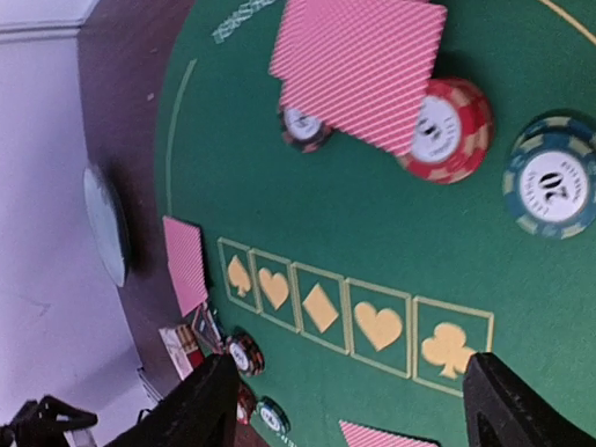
[request] If something were placed exactly halfway between the smaller chip near column 273, row 415 and the red-backed card near column 363, row 64, would it appear to the left of the smaller chip near column 273, row 415?
[reply] No.
[request] A helper must lay a rope straight from the camera to one object. Which requires the shortest rope, the red-backed card near column 363, row 64 or the smaller chip near column 273, row 415?
[reply] The red-backed card.
[request] Would a coin placed midway between the smaller chip near column 273, row 415 and the red-backed card near column 363, row 64 be on the right of the red-backed card near column 363, row 64 in the photo?
[reply] No.
